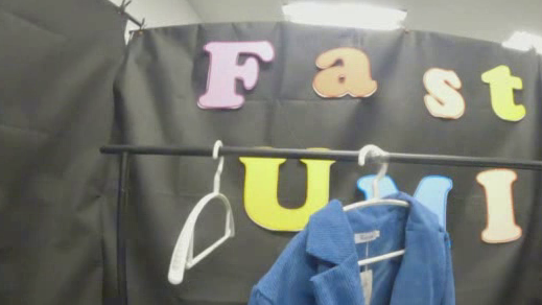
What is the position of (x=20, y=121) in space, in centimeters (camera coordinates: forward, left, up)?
(84.2, 79.7, 13.1)

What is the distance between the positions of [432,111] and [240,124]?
2.292ft

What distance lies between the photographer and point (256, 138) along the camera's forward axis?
1189 millimetres

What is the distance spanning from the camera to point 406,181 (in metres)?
1.041

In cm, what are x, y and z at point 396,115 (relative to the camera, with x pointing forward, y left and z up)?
(110.7, -43.8, 15.3)

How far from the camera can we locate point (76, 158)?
1.050 m

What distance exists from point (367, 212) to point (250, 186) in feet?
2.018

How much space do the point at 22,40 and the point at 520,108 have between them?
6.007 ft

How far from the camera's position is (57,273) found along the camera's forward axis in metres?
0.844

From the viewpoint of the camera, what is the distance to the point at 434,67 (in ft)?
3.685

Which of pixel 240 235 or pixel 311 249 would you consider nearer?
pixel 311 249

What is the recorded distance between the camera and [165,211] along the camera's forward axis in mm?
1109

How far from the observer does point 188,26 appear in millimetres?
1366

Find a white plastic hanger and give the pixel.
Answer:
[377, 198]

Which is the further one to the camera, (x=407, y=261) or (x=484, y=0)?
(x=484, y=0)

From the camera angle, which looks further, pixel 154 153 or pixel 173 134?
pixel 173 134

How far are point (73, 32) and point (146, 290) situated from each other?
1193 mm

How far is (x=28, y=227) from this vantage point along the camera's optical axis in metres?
0.798
